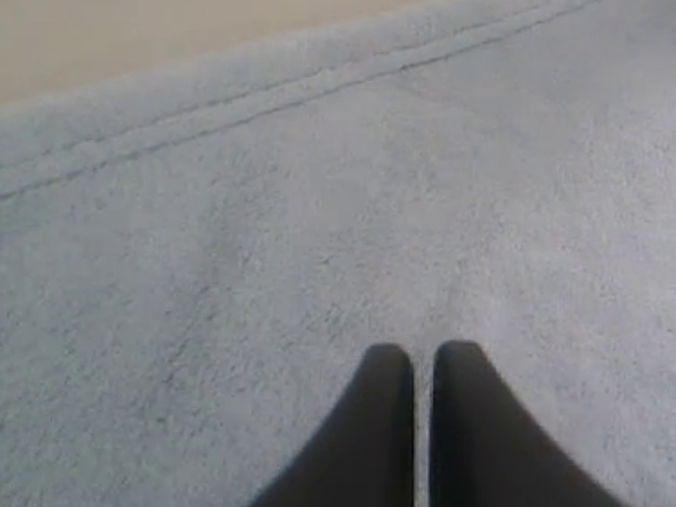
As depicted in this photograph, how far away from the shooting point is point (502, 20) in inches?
13.42

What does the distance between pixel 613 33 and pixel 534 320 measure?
162mm

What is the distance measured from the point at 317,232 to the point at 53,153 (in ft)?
0.240

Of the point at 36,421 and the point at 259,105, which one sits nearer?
the point at 36,421

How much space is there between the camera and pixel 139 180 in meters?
0.238

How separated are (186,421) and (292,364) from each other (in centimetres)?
3.2

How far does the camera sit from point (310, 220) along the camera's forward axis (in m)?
0.258

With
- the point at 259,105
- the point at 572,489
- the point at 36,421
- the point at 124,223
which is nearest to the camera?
the point at 572,489

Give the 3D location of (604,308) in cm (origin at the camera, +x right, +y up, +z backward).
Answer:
(9.3, -1.9, -30.2)

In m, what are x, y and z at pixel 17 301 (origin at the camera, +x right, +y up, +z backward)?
(-0.072, -0.011, -0.211)

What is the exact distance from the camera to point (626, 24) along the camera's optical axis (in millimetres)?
385

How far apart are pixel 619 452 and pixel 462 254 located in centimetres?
8.1

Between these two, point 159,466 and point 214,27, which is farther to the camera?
point 214,27

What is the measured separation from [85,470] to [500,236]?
149 millimetres

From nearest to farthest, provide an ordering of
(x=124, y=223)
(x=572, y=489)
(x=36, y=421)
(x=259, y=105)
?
(x=572, y=489) → (x=36, y=421) → (x=124, y=223) → (x=259, y=105)

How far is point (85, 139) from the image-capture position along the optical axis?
9.27 inches

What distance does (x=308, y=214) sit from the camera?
0.847 feet

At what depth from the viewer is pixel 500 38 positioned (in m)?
0.335

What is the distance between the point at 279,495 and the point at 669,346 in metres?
0.261

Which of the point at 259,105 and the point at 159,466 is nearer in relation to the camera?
the point at 159,466

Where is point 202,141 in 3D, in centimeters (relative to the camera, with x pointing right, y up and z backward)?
(-3.8, 3.2, -25.2)

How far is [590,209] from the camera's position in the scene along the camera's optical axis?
31.9 centimetres

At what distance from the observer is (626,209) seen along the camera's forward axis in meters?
0.329
